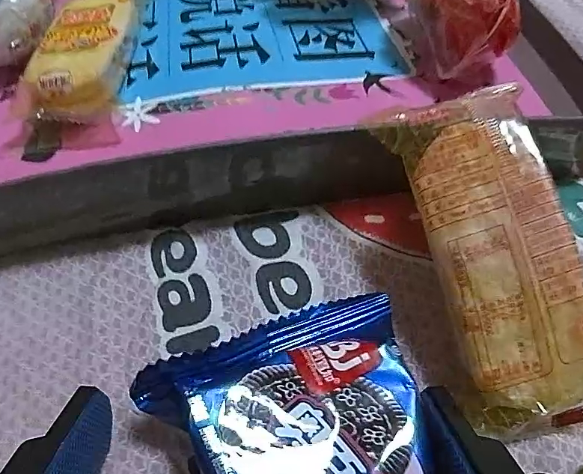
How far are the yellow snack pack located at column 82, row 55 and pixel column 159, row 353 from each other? 0.121 meters.
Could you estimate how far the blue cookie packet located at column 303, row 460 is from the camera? 0.088 meters.
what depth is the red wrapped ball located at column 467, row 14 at 0.167 meters.
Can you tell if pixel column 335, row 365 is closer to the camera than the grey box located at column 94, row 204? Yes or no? Yes.
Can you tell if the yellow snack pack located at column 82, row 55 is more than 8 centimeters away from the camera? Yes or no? Yes.
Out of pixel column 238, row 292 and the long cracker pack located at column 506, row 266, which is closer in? The long cracker pack located at column 506, row 266.
